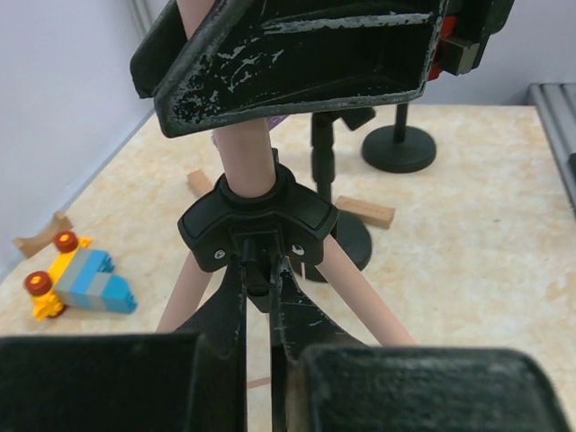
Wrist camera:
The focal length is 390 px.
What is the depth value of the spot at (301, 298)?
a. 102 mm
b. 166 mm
a. 102 mm
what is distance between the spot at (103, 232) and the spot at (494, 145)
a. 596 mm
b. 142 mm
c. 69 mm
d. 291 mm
a. 596 mm
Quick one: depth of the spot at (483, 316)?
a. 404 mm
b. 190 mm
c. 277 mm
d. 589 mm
a. 404 mm
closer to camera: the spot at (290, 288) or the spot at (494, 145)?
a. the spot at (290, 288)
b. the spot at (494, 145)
a. the spot at (290, 288)
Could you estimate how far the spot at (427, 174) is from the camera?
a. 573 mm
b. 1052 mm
a. 573 mm
